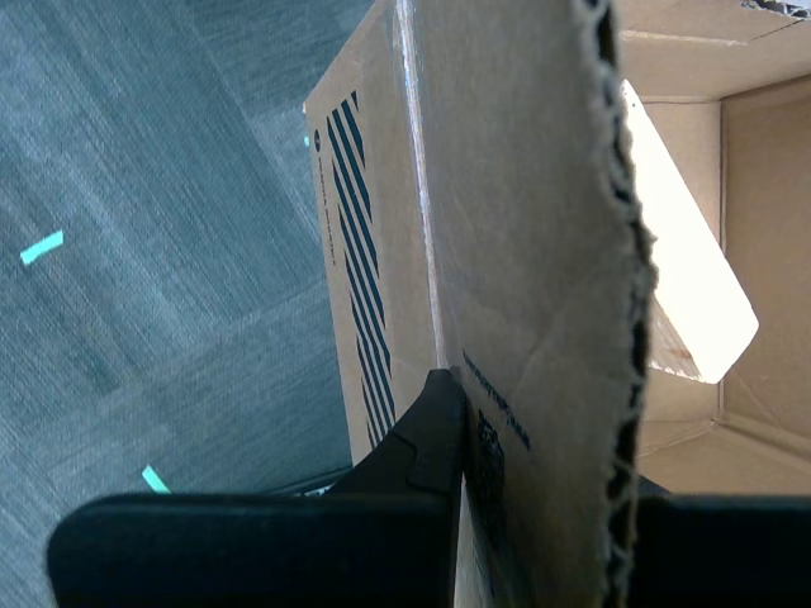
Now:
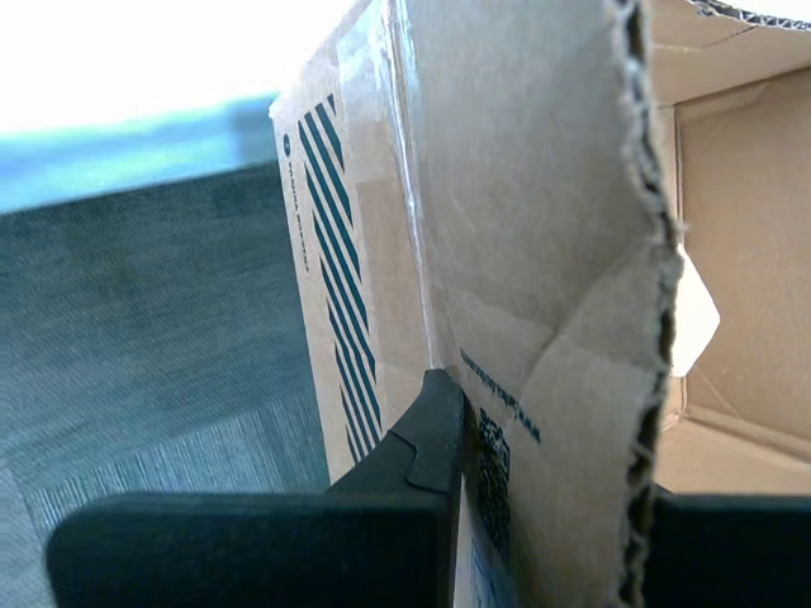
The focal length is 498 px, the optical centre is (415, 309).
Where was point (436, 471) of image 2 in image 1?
on the gripper
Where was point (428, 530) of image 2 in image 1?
on the gripper
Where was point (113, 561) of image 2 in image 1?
on the gripper
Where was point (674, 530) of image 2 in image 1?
on the gripper
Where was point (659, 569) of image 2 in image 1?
on the gripper
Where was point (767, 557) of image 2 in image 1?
on the gripper
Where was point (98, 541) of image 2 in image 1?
on the gripper
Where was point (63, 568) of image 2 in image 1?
on the gripper
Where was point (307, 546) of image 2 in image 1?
on the gripper
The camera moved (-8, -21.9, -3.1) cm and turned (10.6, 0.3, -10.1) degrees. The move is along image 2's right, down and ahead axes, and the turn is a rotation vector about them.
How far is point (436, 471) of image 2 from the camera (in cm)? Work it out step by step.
In image 1: it moves with the camera, so can't triangulate
Estimated depth ≈ 6.1 cm
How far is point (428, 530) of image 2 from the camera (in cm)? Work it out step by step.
In image 1: it moves with the camera, so can't triangulate
Estimated depth ≈ 3.4 cm
